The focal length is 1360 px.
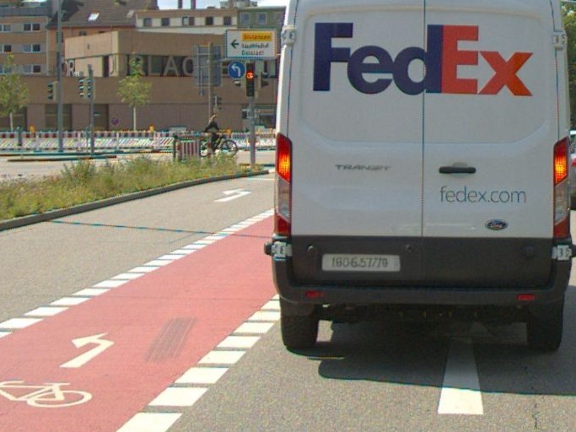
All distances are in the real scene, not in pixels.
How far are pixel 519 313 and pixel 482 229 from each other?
1228 mm

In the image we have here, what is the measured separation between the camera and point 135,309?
12002 millimetres

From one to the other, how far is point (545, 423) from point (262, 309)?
5141 mm

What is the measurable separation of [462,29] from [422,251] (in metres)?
1.38

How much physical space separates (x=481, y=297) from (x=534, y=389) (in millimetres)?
666

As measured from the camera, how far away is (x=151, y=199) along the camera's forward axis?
94.7 ft

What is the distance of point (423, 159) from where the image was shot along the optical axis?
28.3 feet

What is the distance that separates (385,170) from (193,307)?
397 cm

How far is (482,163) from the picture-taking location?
28.1ft

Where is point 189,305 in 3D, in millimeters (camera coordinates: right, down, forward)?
(-852, 746, 12312)

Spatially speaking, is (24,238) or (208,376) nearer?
(208,376)

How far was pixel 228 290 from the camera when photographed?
13287mm

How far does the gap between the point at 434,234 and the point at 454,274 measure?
27cm

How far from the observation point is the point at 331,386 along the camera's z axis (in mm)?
8371

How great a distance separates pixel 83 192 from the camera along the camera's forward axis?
25173 millimetres

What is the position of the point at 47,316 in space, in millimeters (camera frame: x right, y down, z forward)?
(-1943, 776, 11589)

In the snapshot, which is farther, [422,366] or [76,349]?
[76,349]

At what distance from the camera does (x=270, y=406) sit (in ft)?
25.7

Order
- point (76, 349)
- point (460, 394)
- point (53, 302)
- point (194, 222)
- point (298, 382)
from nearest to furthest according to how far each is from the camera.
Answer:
point (460, 394) → point (298, 382) → point (76, 349) → point (53, 302) → point (194, 222)

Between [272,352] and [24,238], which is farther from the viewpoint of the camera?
[24,238]

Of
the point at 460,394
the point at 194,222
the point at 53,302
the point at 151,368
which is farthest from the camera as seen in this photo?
the point at 194,222

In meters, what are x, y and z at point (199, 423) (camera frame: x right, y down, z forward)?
(-0.46, 1.04, 7.40)

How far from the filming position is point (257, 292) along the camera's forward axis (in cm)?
1322
